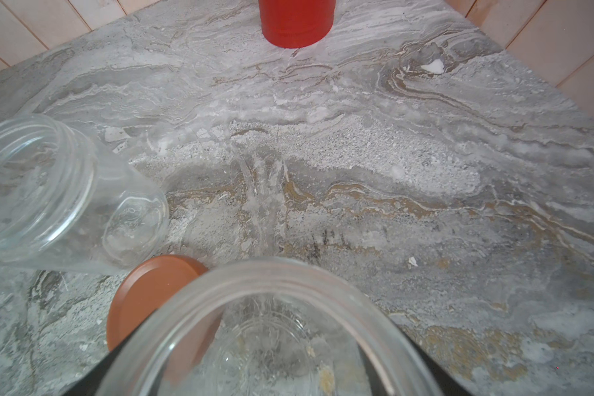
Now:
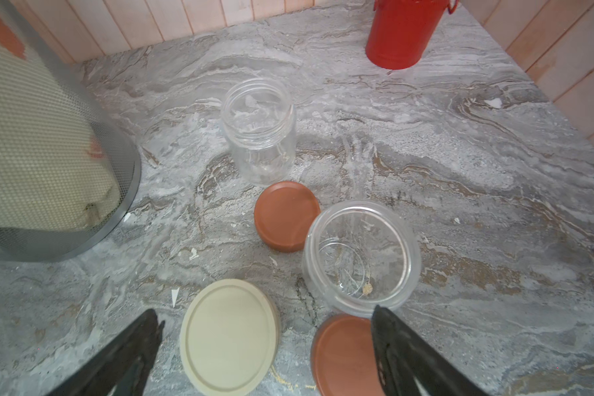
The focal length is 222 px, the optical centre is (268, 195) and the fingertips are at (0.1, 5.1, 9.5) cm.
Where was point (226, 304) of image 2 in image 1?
out of view
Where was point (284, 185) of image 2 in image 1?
[152, 266]
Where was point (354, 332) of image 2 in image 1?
out of view
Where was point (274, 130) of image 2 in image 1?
[43, 209]
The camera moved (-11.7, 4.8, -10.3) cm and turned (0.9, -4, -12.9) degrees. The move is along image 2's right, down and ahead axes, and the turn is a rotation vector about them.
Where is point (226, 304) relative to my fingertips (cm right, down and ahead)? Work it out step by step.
Match in image 1: out of view, so can't triangulate
Depth ≈ 19.0 cm
Right of the camera ≈ -3.6 cm
Down from the camera ≈ 8.7 cm
Offset = (right, down, depth) - fingertips = (-3.6, 8.7, 19.0) - (0.1, 5.1, 9.5) = (-3.7, 3.6, 9.5) cm
Between the fingers? no
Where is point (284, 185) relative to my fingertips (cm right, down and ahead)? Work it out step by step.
Match in image 1: (152, 266)
Lens distortion: small
Corrected for the turn = (152, 266) rotated by (-0.9, 4, 12.9) degrees = (158, 242)
Shift in x = 158 - 284 = -126 px
Pixels from centre = 158 - 268 = -110 px
Depth = (focal length * move right - pixels from centre * move ahead) / shift = (222 * (-11.7) - (-110) * (-10.3)) / (-126) = (-2597.4 - 1133) / (-126) = -3730.4 / (-126) = 29.6 cm
Right of the camera = (x - centre x) * depth / focal length = (284 - 268) * 29.6 / 222 = 2.1 cm
Down from the camera = (y - centre y) * depth / focal length = (185 - 195) * 29.6 / 222 = -1.3 cm
Offset = (right, down, depth) - fingertips = (2.1, -1.3, 29.6) - (0.1, 5.1, 9.5) = (2.0, -6.4, 20.1) cm
Between the fingers? no
